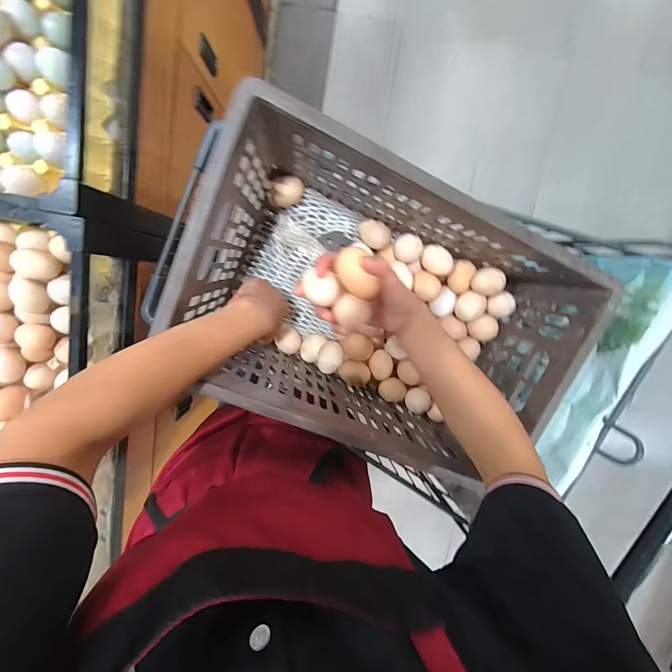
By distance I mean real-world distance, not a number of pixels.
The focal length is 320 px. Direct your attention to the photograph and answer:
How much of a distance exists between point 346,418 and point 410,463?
0.307ft

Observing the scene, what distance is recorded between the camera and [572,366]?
391 millimetres

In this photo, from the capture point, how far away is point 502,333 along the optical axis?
52.7 centimetres

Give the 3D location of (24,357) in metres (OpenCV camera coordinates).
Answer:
(-0.462, 0.031, 0.481)

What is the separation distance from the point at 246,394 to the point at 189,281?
135 millimetres

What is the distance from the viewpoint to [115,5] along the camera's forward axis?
438mm

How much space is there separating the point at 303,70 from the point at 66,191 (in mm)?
1124

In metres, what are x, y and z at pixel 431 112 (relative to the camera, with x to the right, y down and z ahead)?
(0.351, -0.824, 1.192)

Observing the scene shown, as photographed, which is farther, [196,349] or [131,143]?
[131,143]

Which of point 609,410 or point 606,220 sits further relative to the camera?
point 606,220

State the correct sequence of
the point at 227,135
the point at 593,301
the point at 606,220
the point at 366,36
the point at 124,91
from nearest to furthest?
the point at 227,135 < the point at 593,301 < the point at 124,91 < the point at 366,36 < the point at 606,220

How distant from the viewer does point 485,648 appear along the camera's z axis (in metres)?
0.182

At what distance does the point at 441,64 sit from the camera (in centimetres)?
112.4

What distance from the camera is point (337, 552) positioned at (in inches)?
8.75

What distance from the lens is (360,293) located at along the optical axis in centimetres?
35.0

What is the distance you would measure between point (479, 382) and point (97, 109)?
60.4 centimetres

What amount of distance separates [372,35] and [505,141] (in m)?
0.580

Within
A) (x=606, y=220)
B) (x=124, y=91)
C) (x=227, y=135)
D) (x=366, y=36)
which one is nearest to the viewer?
(x=227, y=135)

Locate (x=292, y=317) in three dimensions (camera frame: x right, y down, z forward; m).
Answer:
(-0.077, -0.033, 0.577)

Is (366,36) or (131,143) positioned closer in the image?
(131,143)

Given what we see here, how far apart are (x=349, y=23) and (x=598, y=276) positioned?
123.7 centimetres

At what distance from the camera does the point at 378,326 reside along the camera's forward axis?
1.324 feet

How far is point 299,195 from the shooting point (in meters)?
0.512
